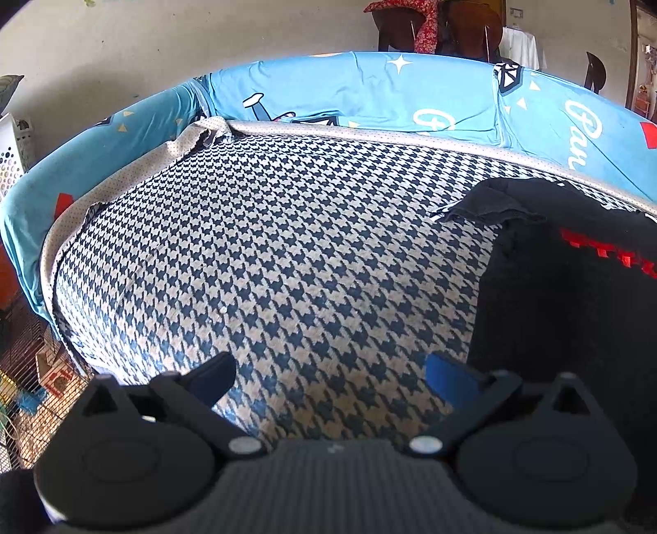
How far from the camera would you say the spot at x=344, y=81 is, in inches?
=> Around 20.2 inches.
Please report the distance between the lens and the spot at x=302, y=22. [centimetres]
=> 113.8 centimetres.
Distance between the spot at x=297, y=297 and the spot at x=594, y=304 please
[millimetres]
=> Estimated: 307 millimetres.
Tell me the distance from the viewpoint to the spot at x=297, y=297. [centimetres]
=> Close to 28.4 centimetres.
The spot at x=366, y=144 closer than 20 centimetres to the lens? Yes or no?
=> No.
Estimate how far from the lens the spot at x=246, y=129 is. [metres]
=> It's 0.609 metres away.
